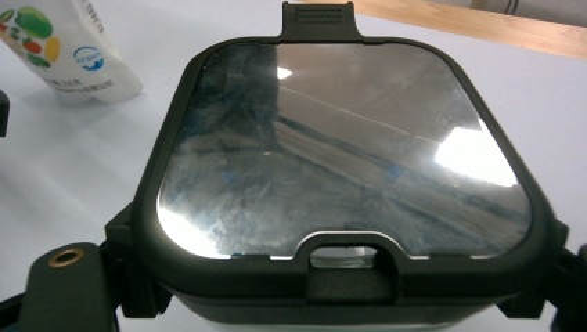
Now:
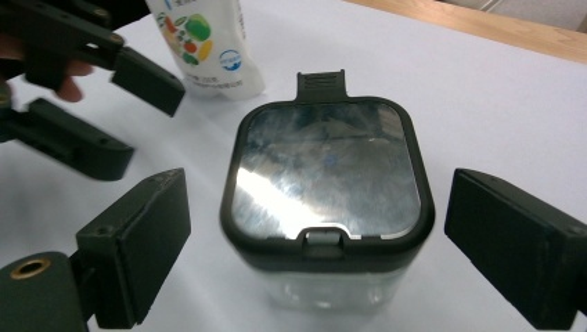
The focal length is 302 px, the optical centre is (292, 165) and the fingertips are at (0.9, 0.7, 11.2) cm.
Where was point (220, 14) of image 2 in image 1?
[58, 4]
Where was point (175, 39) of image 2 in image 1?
[10, 38]
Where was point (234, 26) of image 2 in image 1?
[80, 18]
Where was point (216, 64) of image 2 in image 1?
[72, 64]
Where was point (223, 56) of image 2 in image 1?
[78, 54]
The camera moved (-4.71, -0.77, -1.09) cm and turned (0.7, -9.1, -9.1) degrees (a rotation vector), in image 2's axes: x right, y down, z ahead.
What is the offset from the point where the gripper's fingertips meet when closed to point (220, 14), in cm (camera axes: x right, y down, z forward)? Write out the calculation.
Match in image 1: (58, 4)
Lens distortion: small
With the camera's turn undone = (58, 4) rotated by (-0.7, 9.1, 9.1) degrees = (152, -5)
Disparity in x = 152 − 220 = -68 px
Pixels from centre = 152 − 292 = -140 px
Depth = (focal length × move right − pixels from centre × move ahead) ÷ disparity = (302 × (-4.71) − (-140) × (-1.09)) ÷ (-68) = (-1422.42 − 152.6) ÷ (-68) = -1575.02 ÷ (-68) = 23.2 cm
Right of the camera ≈ -5.5 cm
Down from the camera ≈ -11.8 cm
From the fingertips = (right, down, depth) − fingertips = (-5.5, -11.8, 23.2) − (0.9, 0.7, 11.2) = (-6.4, -12.5, 12.0) cm
Between the fingers? no
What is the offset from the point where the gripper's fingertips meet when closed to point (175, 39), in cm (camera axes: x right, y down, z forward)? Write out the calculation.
Match in image 1: (10, 38)
Lens distortion: small
With the camera's turn undone = (10, 38) rotated by (-0.7, 9.1, 9.1) degrees = (109, 22)
Disparity in x = 109 − 175 = -66 px
Pixels from centre = 109 − 292 = -183 px
Depth = (focal length × move right − pixels from centre × move ahead) ÷ disparity = (302 × (-4.71) − (-183) × (-1.09)) ÷ (-66) = (-1422.42 − 199.47) ÷ (-66) = -1621.89 ÷ (-66) = 24.6 cm
Right of the camera = (x − centre x) × depth ÷ focal length = (175 − 292) × 24.6 ÷ 302 = -9.5 cm
Down from the camera = (y − centre y) × depth ÷ focal length = (39 − 165) × 24.6 ÷ 302 = -10.3 cm
From the fingertips = (right, down, depth) − fingertips = (-9.5, -10.3, 24.6) − (0.9, 0.7, 11.2) = (-10.4, -11.0, 13.4) cm
Between the fingers? no
